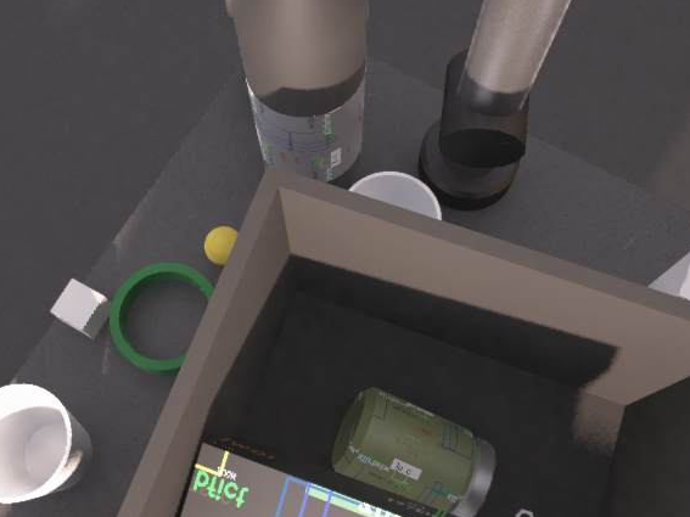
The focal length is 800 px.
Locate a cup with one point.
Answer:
(22, 445)

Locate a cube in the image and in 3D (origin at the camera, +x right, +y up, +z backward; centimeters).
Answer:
(82, 308), at (-21.6, -4.1, -64.5)

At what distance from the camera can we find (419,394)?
2.146 ft

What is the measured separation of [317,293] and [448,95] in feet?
0.630

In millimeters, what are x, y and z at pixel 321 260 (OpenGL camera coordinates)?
(-17, -2, -582)

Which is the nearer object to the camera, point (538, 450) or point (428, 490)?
point (428, 490)

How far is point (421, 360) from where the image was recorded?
66.3cm

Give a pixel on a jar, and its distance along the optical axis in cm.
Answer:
(414, 454), 56.2 cm

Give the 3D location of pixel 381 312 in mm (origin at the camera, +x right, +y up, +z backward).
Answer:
(29, -43, -651)

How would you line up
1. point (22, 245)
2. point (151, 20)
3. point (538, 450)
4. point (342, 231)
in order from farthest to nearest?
point (151, 20) > point (22, 245) > point (538, 450) > point (342, 231)

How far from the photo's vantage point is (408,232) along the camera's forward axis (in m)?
0.474

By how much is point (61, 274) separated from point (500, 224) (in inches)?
37.45

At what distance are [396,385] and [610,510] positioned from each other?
0.180 metres

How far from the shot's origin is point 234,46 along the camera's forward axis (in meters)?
1.560

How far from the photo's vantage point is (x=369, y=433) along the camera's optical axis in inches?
21.97

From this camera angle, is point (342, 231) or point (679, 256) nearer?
point (342, 231)

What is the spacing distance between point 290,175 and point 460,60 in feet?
0.672

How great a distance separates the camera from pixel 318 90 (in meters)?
0.534

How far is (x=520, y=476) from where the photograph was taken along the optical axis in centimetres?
63.4

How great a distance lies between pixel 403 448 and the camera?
561 millimetres
